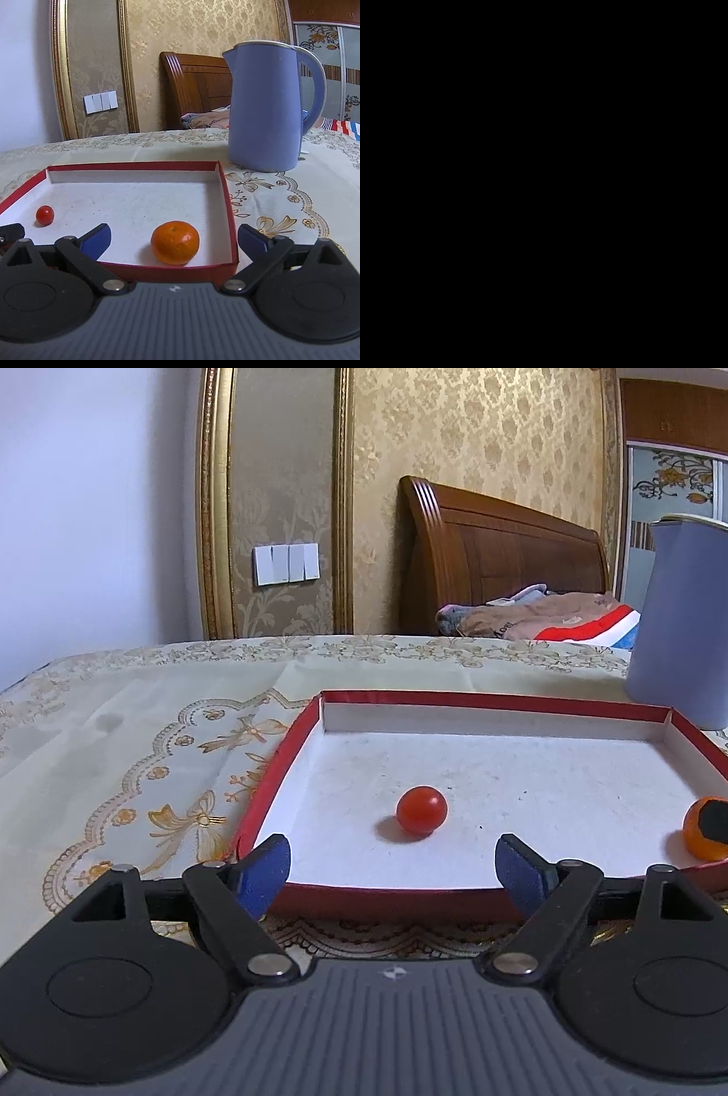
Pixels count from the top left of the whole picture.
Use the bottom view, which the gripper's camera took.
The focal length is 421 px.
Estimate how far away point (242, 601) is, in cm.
84.4
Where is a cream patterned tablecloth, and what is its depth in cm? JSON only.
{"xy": [117, 771], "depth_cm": 27.3}
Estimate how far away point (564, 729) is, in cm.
32.9
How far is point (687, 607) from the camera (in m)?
0.349
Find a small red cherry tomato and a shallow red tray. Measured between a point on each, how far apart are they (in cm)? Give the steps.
Small red cherry tomato: pixel (421, 809), depth ~ 22.2 cm
Shallow red tray: pixel (277, 773), depth ~ 23.4 cm
Offset in the image plane ~ 8.3 cm
Depth offset = 23.4 - 22.2 = 1.2 cm
Straight-line distance = sqrt(offset in the image plane**2 + depth offset**2) = sqrt(8.3**2 + 1.2**2) = 8.4 cm
